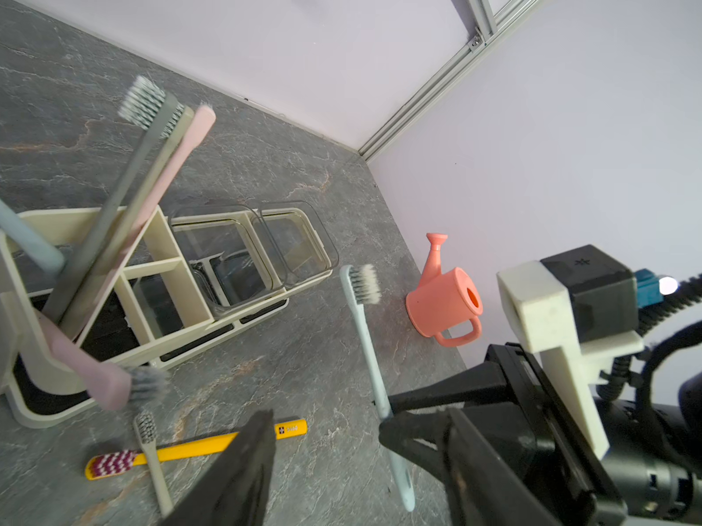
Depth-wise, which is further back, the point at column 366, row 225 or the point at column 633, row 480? point at column 366, row 225
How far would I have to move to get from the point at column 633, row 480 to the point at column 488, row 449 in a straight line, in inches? 4.6
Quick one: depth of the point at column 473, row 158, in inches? 28.2
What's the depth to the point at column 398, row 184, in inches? 32.3
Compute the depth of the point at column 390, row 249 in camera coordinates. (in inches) 26.7
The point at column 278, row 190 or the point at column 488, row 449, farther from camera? point at column 278, row 190
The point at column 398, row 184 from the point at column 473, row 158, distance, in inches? 7.8
